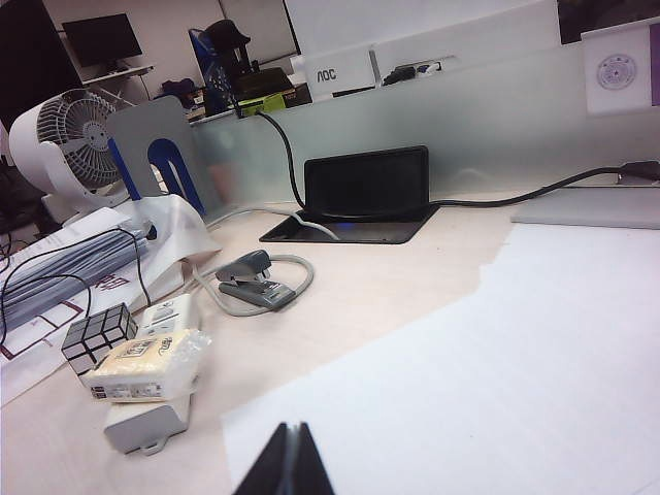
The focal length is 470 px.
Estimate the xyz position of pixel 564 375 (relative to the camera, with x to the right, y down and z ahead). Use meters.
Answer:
(0.153, 0.087, 0.315)

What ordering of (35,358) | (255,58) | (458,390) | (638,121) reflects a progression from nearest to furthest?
(458,390)
(638,121)
(35,358)
(255,58)

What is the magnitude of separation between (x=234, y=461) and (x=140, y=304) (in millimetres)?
334

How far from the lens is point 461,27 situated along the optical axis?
0.69 m

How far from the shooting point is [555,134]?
556 millimetres

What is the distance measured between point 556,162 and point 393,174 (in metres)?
0.21

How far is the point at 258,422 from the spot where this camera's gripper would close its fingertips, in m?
0.29

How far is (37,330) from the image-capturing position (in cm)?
58.7

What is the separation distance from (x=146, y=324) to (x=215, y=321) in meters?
0.07

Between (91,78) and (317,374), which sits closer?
(317,374)

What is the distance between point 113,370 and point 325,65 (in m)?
0.75

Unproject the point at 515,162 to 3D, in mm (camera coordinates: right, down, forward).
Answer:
(228, -107, 600)

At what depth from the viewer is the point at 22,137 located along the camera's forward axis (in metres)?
0.91

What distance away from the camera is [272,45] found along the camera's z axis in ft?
15.07

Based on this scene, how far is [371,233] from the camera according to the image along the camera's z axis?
628 mm

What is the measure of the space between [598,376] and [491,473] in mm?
101

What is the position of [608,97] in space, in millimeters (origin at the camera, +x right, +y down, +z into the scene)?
(289, -158, 500)

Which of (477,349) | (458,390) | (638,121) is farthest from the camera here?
(638,121)

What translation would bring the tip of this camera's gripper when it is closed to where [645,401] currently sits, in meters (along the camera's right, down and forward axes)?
(0.192, 0.055, 0.183)

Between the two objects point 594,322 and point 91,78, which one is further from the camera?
point 91,78

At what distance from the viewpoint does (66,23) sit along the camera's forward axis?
335.1 centimetres

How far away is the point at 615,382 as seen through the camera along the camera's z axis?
0.30 meters

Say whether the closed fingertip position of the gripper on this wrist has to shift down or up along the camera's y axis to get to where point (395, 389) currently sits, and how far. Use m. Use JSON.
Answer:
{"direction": "down", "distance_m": 0.070}

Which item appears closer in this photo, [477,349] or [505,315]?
[477,349]

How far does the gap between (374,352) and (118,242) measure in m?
0.47

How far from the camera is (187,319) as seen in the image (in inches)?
19.16

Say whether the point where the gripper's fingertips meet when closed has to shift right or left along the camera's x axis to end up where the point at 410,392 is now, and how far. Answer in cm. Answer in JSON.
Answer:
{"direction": "right", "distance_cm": 6.4}
